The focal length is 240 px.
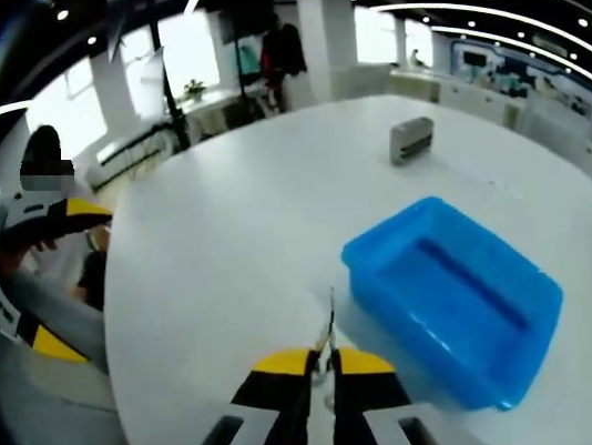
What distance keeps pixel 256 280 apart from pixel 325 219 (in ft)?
0.375

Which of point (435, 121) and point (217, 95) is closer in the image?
point (435, 121)

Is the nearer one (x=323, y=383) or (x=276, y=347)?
(x=323, y=383)

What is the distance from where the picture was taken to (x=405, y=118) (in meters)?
0.595

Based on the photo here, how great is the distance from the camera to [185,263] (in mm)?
267

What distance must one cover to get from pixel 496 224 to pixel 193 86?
3.228 m

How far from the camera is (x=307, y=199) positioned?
329 mm

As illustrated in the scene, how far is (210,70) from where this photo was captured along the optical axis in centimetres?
331.7

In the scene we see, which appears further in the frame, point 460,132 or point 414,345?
point 460,132

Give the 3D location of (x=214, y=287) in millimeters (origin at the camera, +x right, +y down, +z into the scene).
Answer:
(-88, 68, 233)

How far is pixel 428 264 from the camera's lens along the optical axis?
205 mm

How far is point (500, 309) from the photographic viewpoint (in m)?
0.145

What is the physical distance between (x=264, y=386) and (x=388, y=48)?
6.128m

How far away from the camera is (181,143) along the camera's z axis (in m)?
0.787

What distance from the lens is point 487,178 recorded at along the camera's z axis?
31.3cm

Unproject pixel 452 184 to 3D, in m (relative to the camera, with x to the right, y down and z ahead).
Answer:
(0.246, -0.063, 0.310)

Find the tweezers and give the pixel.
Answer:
(327, 335)

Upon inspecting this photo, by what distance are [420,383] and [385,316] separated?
6.3cm

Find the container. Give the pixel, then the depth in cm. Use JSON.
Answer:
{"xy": [452, 293], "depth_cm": 17.4}
